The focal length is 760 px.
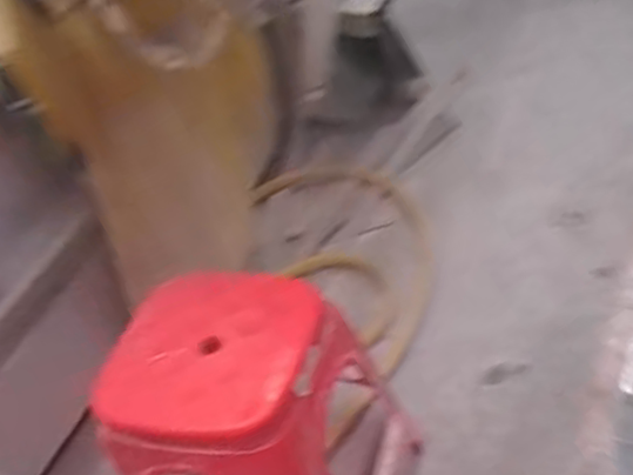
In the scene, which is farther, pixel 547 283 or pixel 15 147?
pixel 547 283

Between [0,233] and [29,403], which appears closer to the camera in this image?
[0,233]

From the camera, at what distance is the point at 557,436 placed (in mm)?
1344

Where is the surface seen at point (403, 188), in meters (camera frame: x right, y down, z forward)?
(0.233, -0.127, 2.005)

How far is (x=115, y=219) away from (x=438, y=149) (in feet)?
3.000

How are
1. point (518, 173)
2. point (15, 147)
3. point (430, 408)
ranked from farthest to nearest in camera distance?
1. point (518, 173)
2. point (430, 408)
3. point (15, 147)

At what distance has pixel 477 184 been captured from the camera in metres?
2.108

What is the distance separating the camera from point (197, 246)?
183.7 cm

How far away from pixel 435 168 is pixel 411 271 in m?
0.361

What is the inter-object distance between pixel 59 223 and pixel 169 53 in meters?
0.392

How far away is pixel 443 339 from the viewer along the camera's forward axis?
5.477ft

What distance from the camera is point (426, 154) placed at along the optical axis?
2.172 m

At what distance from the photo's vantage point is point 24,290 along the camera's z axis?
1.464 metres

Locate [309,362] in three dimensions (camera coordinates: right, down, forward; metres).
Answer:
(-0.006, 0.178, 1.096)

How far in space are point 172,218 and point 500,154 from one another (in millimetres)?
913

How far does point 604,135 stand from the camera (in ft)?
6.893

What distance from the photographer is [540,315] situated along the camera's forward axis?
158.2 cm

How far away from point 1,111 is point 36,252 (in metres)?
0.280

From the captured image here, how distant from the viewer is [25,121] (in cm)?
134.0

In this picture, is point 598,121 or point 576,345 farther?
point 598,121

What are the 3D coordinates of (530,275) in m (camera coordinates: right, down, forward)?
(0.490, 0.084, 1.692)

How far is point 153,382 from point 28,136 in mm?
470

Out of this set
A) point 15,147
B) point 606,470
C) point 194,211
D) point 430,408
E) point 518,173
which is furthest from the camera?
point 518,173
